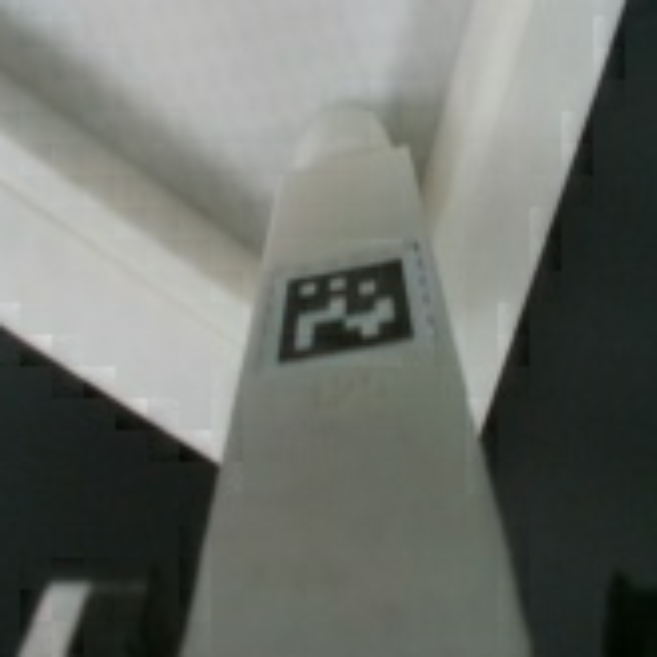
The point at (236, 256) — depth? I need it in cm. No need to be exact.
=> I'd say 18 centimetres.
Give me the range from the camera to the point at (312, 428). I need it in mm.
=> 73 millimetres.
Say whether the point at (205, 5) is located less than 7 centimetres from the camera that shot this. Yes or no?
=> No.
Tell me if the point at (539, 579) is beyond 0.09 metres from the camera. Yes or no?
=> Yes.
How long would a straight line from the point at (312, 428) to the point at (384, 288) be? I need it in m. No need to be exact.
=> The distance is about 0.03 metres.
